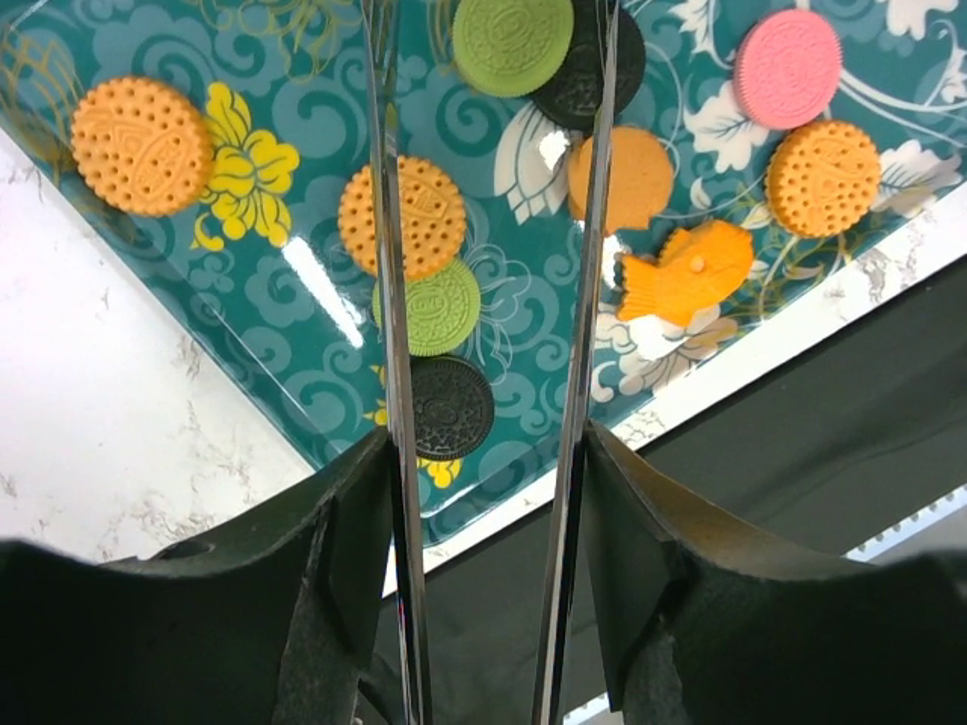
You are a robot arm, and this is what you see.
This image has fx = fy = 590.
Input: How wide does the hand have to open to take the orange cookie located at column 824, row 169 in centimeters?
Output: approximately 4.9 cm
